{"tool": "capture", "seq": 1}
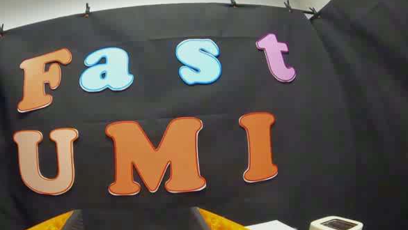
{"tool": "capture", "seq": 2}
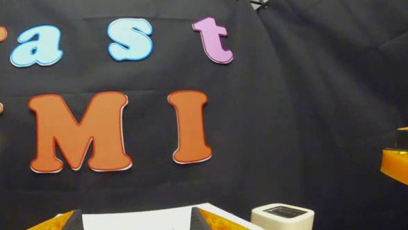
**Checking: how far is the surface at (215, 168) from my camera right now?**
79.9 centimeters

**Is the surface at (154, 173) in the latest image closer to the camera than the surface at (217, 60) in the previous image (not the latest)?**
yes

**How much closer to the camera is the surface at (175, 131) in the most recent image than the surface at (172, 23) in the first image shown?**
16.2 centimeters

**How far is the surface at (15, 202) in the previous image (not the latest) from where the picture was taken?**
61.6 centimeters

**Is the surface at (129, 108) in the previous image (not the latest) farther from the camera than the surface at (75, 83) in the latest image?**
yes

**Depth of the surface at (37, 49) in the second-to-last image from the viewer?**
79.4 centimeters

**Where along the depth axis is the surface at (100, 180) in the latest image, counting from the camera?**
66.9 centimeters

